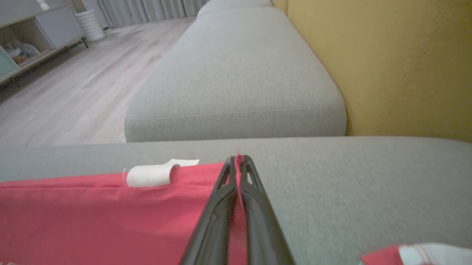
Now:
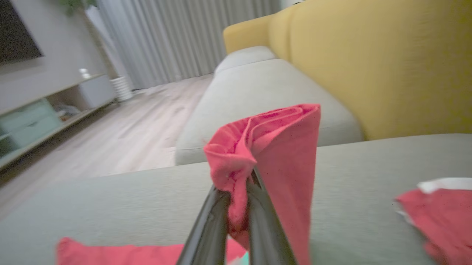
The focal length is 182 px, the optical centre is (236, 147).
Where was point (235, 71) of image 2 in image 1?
[217, 16]
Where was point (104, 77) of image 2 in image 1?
[67, 9]
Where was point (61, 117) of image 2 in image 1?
[15, 59]
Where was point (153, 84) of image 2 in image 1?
[130, 22]
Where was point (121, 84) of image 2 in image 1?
[88, 20]
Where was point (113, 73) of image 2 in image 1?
[80, 4]
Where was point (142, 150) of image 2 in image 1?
[108, 105]
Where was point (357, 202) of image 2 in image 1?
[311, 245]
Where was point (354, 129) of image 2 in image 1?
[338, 114]
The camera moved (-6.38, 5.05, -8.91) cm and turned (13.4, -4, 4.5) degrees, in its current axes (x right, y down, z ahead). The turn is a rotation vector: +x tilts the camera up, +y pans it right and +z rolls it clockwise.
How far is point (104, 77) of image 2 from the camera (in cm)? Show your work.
In image 1: (67, 9)
Lens distortion: too large to triangulate
Depth ≈ 250.2 cm
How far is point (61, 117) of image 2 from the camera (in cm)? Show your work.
In image 1: (15, 59)
Lens distortion: too large to triangulate
Depth ≈ 199.5 cm
